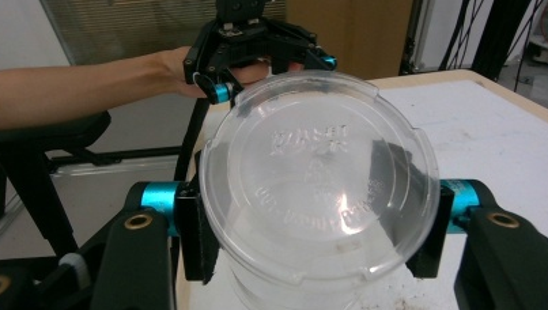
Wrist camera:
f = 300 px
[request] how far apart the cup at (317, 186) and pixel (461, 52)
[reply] 1.334 m
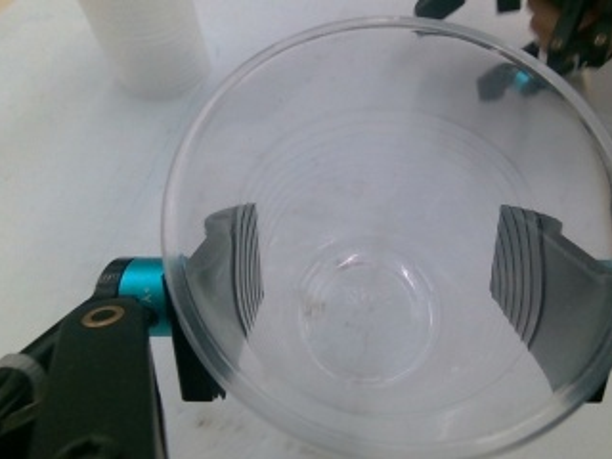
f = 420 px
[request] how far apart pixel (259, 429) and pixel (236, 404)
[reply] 0.016 m
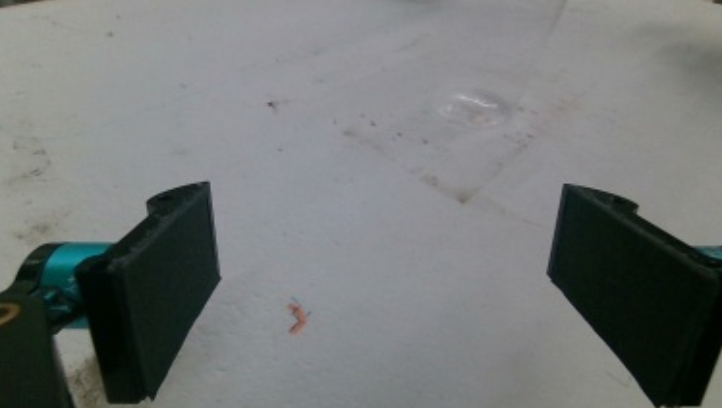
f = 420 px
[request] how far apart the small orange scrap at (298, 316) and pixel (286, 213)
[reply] 0.050 m
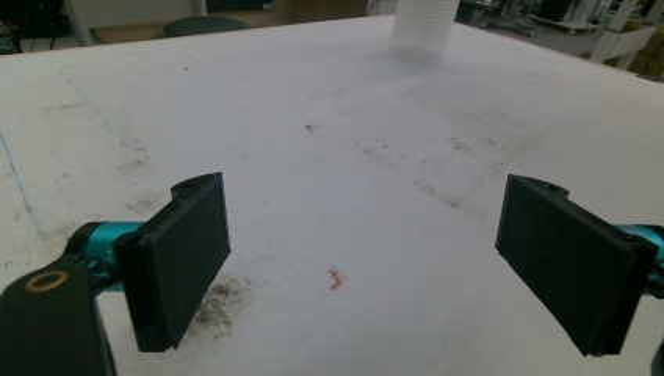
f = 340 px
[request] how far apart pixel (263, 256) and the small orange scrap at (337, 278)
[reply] 0.036 m
